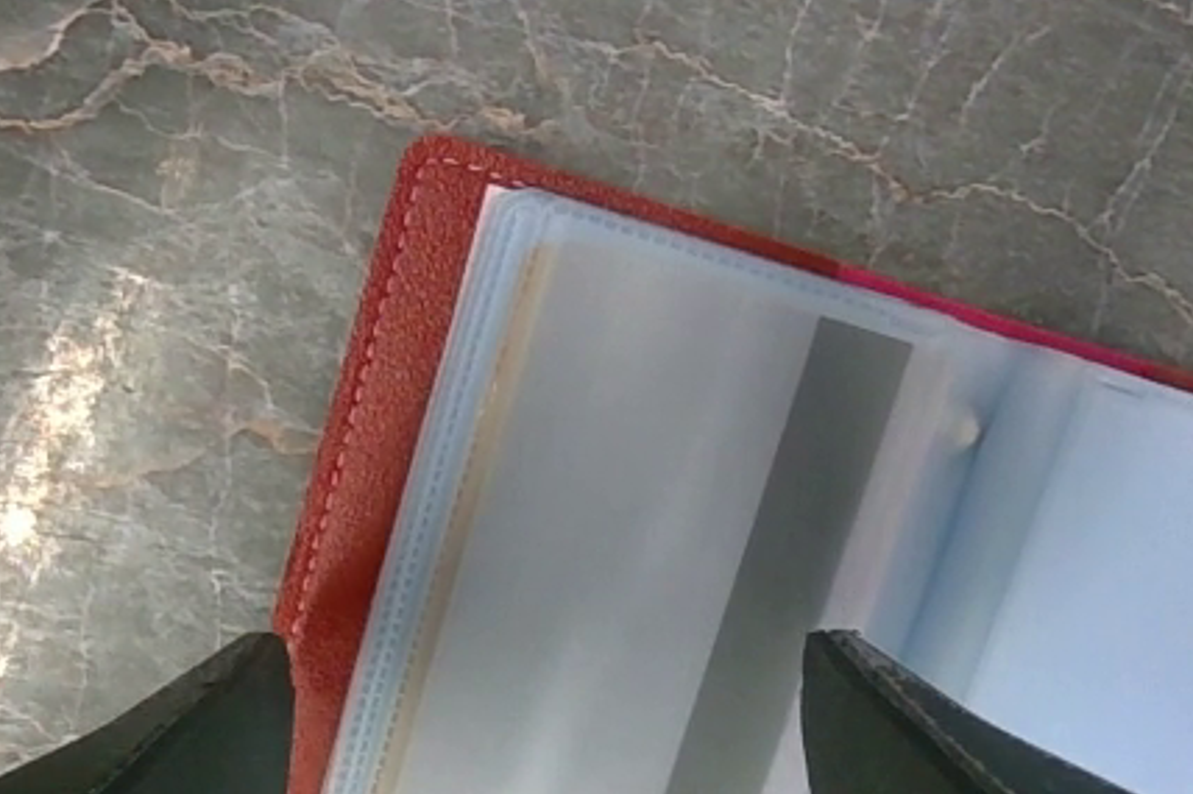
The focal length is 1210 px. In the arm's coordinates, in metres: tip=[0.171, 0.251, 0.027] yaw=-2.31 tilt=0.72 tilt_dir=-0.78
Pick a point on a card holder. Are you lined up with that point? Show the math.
Card holder: pixel (360, 444)
Going straight down, the gripper lands at: (545, 635)
Gap right in the picture ≈ -0.024 m
Gap up in the picture ≈ 0.026 m
Picture right, in the arm's axes = (cos(yaw), sin(yaw)) = (cos(-2.31), sin(-2.31)) = (-0.674, -0.739)
Picture up, in the arm's axes = (-sin(yaw), cos(yaw)) = (0.739, -0.674)
Move = gap right * picture right + gap up * picture up = -0.024 * (-0.674, -0.739) + 0.026 * (0.739, -0.674) = (0.035, 0.000) m
New position = tip + move = (0.171, 0.251) + (0.035, 0.000) = (0.206, 0.251) m
Distance to move = sqrt(0.035^2 + 0.000^2) = 0.035 m
Lined up (within 0.02 m)? 0.035 >= 0.02, so no
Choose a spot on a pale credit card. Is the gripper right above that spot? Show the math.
Pale credit card: pixel (611, 519)
Going straight down, the gripper lands at: (545, 635)
Gap right in the picture ≈ 0.009 m
Gap up in the picture ≈ 0.016 m
Picture right, in the arm's axes = (cos(yaw), sin(yaw)) = (cos(-2.31), sin(-2.31)) = (-0.674, -0.739)
Picture up, in the arm's axes = (-sin(yaw), cos(yaw)) = (0.739, -0.674)
Move = gap right * picture right + gap up * picture up = 0.009 * (-0.674, -0.739) + 0.016 * (0.739, -0.674) = (0.006, -0.017) m
New position = tip + move = (0.171, 0.251) + (0.006, -0.017) = (0.177, 0.234) m
Distance to move = sqrt(0.006^2 + (-0.017)^2) = 0.018 m
Lined up (within 0.02 m)? 0.018 < 0.02, so yes
